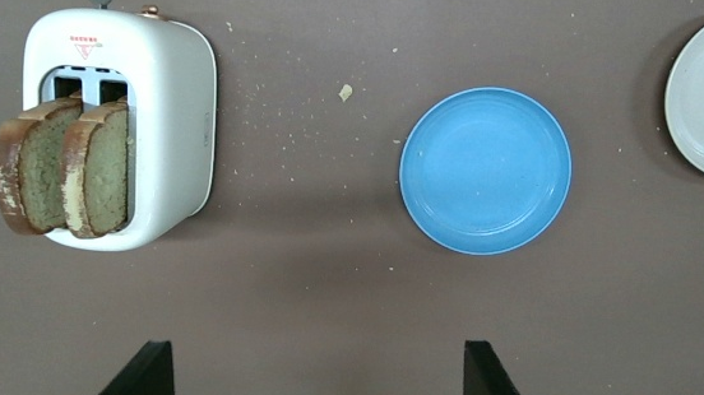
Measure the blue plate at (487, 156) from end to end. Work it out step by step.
Physical span ≈ 19.7 cm
Endpoints: (401, 171), (570, 171)
Span in pixels = 570 - 401 = 169 px
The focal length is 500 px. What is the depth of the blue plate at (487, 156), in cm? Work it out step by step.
Depth = focal length · physical span / span in pixels = 500 · 19.7 / 169 = 58.3 cm
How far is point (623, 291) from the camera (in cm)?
61.7
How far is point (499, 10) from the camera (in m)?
0.564
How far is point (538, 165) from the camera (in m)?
0.585
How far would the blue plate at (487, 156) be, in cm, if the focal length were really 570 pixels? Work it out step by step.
Depth = focal length · physical span / span in pixels = 570 · 19.7 / 169 = 66.4 cm
